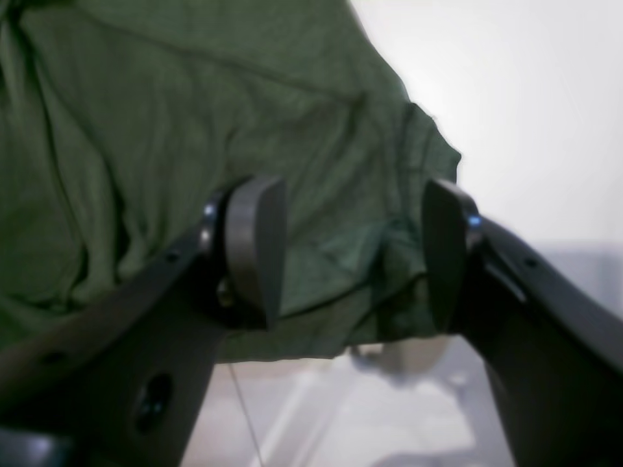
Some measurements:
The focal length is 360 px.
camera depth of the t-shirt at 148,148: 0.264 metres.
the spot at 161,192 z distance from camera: 0.265 metres.
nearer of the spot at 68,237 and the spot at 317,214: The spot at 317,214.
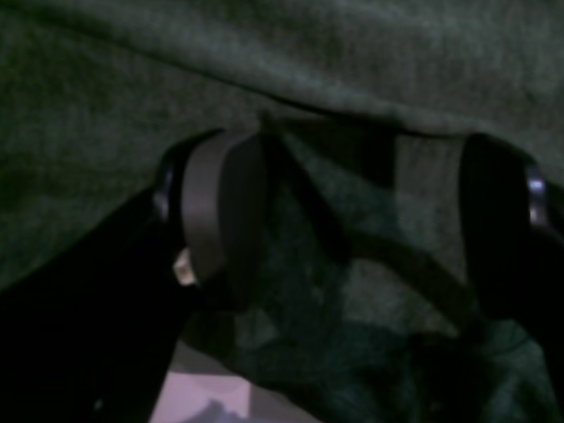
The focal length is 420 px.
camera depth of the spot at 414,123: 0.105 metres.
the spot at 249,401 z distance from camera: 0.158 metres.
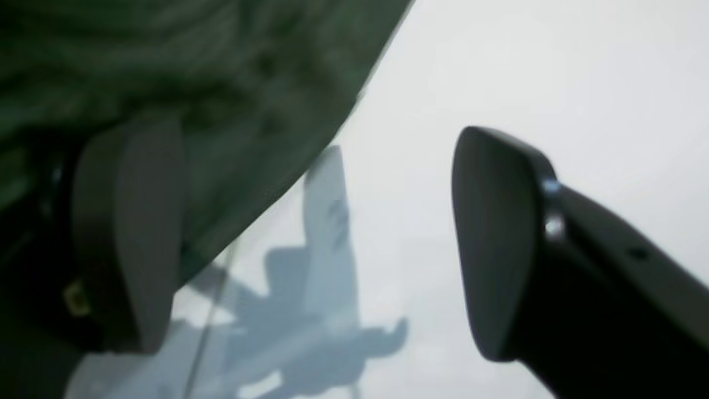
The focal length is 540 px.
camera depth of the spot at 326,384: 0.218 metres.
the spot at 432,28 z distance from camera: 0.185 metres.
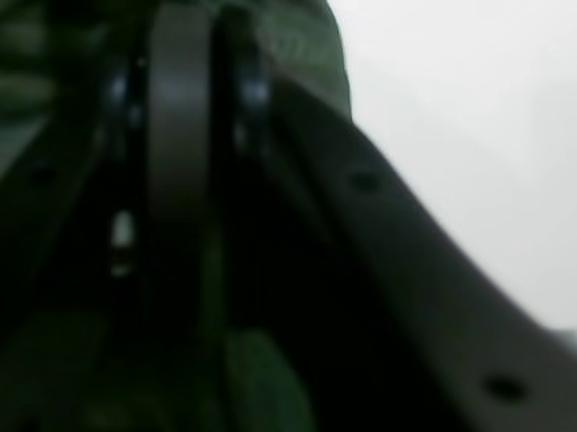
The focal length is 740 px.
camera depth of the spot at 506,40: 0.144 metres.
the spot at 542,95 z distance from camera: 0.150 metres.
